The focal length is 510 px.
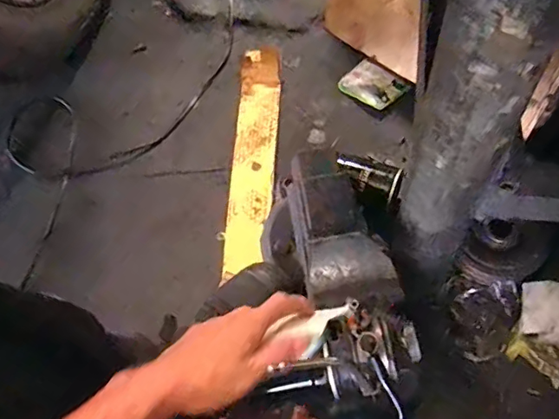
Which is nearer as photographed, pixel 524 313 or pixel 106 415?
pixel 106 415

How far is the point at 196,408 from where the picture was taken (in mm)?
429

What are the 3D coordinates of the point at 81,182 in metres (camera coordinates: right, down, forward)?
(-0.355, -0.049, 0.946)

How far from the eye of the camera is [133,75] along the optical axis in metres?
1.09

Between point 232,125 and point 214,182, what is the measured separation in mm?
140

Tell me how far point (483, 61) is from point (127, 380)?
0.38m

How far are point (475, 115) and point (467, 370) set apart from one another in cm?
44.4

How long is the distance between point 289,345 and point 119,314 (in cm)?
43.0

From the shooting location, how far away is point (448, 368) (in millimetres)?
726

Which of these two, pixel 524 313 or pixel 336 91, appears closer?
pixel 524 313

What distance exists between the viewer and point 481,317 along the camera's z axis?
735 millimetres

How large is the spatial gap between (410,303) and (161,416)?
0.45m

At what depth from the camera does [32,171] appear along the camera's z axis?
963mm

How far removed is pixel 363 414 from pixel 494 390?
191 millimetres

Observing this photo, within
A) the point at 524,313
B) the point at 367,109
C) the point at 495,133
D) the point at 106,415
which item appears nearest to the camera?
the point at 106,415

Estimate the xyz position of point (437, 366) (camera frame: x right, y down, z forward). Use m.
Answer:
(0.230, 0.229, 0.732)

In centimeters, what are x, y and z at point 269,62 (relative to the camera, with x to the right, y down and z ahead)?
(-1.9, -29.3, 102.3)

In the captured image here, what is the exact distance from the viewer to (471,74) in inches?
15.27

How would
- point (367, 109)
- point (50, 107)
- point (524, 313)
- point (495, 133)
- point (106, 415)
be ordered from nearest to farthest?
point (106, 415) → point (495, 133) → point (524, 313) → point (367, 109) → point (50, 107)

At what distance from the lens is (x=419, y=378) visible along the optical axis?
2.406ft

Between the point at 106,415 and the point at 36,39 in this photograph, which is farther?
the point at 36,39

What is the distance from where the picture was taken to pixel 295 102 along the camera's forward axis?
98.7cm

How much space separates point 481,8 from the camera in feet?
1.12
